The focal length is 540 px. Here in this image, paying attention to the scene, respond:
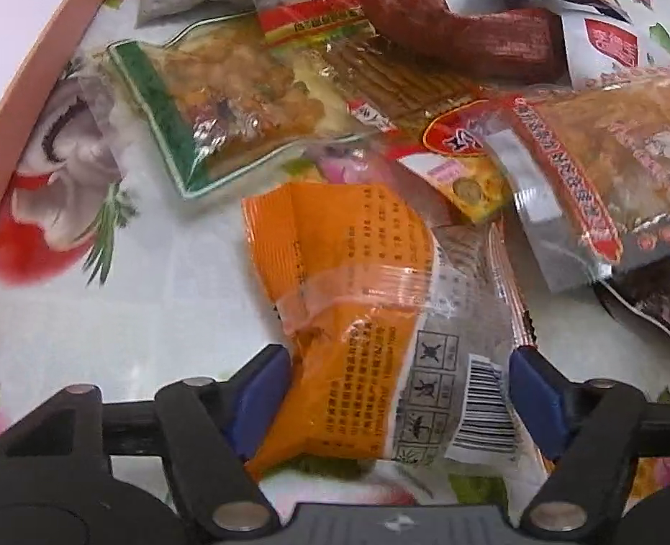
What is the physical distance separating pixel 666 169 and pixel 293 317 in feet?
0.49

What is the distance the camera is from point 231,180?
0.20 m

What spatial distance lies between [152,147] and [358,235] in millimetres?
104

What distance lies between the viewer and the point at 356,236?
154mm

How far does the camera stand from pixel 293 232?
0.535ft

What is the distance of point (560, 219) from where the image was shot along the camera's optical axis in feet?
0.58

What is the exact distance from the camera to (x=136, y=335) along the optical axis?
173 millimetres

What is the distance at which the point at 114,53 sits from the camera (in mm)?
211

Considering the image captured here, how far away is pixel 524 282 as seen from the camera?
0.21 metres

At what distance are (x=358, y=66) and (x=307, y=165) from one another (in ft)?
0.20

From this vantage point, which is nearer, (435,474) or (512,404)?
(512,404)

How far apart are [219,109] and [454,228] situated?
0.10 meters

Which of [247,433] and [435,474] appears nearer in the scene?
[247,433]

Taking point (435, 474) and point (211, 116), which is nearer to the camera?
point (435, 474)

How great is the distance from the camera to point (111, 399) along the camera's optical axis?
0.16 metres

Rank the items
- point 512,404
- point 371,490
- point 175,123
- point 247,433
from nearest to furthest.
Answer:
point 247,433
point 512,404
point 371,490
point 175,123

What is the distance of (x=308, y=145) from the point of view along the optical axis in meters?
0.22

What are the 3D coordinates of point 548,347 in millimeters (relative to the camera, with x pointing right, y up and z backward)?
(83, -31, -200)

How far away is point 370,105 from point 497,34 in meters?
0.07

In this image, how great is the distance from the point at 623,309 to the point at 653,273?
25 mm

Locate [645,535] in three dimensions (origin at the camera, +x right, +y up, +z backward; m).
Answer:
(0.036, -0.033, -0.051)

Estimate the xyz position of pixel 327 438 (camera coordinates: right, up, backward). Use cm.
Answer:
(-0.3, -4.4, -14.0)

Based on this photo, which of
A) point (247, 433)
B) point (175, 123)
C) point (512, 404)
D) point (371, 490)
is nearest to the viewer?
point (247, 433)
